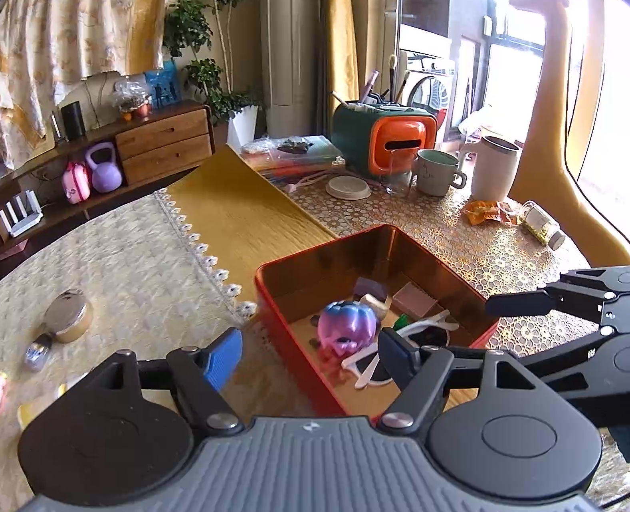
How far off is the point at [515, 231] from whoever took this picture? About 46.9 cm.
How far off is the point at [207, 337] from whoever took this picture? About 29.4 cm.
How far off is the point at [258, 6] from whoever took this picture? About 126.3 cm.
